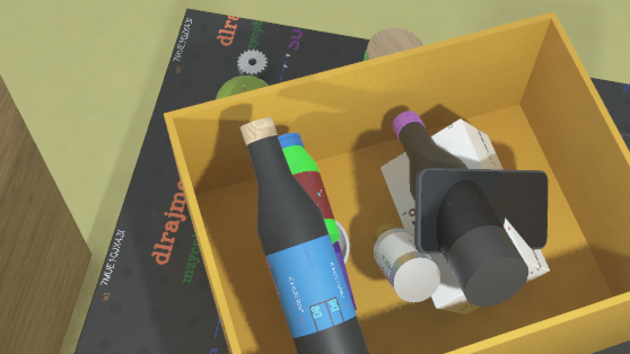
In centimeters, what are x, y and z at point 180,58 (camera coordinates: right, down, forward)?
(-15.6, -13.9, 113.6)

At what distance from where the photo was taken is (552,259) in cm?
102.1

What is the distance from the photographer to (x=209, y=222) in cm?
103.8

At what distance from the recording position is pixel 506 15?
7.630ft

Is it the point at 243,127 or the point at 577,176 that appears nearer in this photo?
the point at 243,127

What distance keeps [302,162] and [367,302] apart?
0.571 feet

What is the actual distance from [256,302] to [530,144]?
0.353 m

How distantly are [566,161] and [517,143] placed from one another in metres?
0.075

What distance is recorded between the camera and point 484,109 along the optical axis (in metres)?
1.093

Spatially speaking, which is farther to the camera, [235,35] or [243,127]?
[235,35]

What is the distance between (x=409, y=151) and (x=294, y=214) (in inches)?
6.70

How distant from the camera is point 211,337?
3.232ft

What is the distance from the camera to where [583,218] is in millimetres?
1022

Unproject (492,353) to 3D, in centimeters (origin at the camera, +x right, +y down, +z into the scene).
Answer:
(15.2, 15.1, 83.0)

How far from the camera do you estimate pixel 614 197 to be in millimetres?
933

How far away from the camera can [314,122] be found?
39.15 inches
